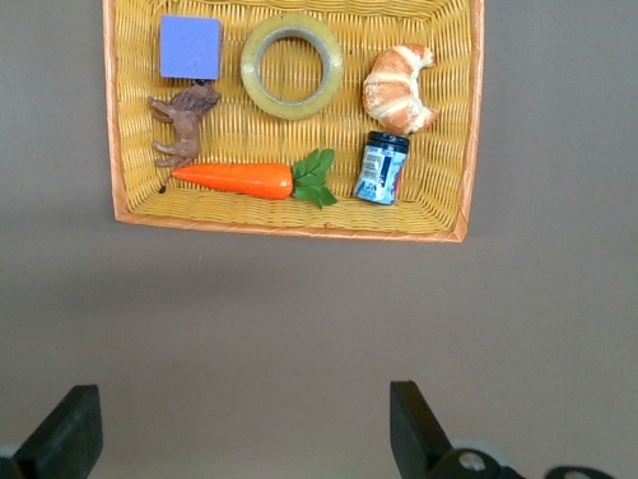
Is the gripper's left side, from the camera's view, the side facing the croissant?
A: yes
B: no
B
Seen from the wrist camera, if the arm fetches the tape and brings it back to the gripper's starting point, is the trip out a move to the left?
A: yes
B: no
B
